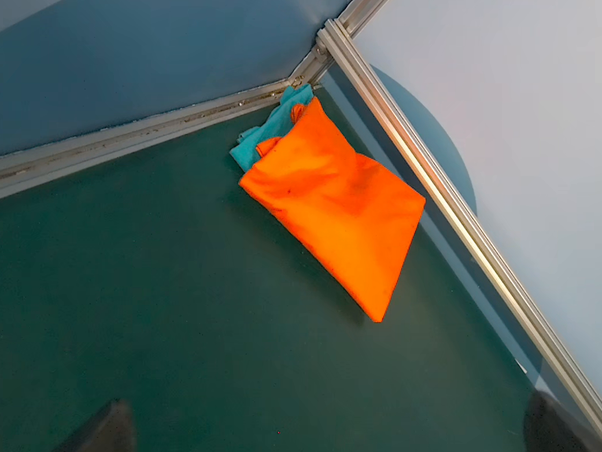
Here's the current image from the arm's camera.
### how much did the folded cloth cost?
can't tell from a photo

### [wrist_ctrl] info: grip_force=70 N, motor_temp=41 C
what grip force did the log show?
70 N

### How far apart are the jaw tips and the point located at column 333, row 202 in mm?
359 millimetres

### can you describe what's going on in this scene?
a bright orange cloth lies on a dark green surface, with a teal cloth partly tucked under it. they're near a corner where metal rails meet, with blue-grey and pale panels beyond. dark blurry shapes, probably gripper fingers, poke in at the bottom corners.

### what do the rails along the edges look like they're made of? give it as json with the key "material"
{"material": "metal"}

